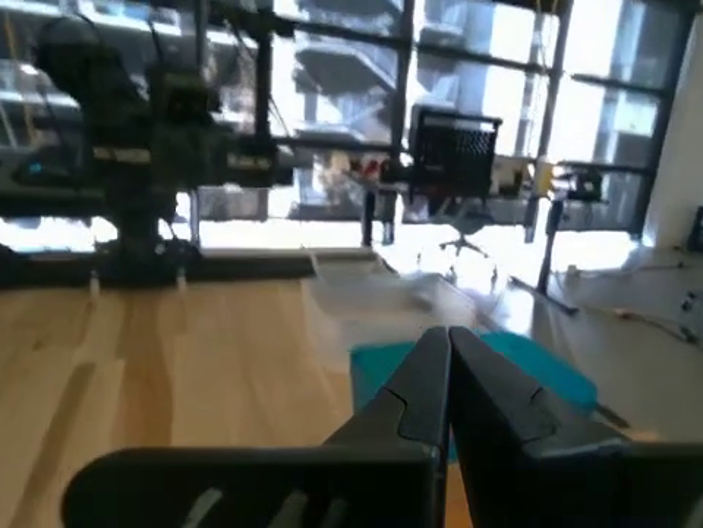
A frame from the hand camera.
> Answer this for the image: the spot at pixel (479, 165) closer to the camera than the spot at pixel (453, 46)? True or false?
true
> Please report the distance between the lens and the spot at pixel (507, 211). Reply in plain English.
Looks like 3.89 m.
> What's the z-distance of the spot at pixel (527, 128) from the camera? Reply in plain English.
4.14 m.
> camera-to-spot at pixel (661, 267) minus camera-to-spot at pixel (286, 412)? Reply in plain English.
Roughly 3.90 m farther from the camera.
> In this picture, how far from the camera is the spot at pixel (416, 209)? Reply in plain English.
Somewhere near 3.81 m.
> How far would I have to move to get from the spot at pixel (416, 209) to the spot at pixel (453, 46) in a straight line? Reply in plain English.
They're about 1.34 m apart.
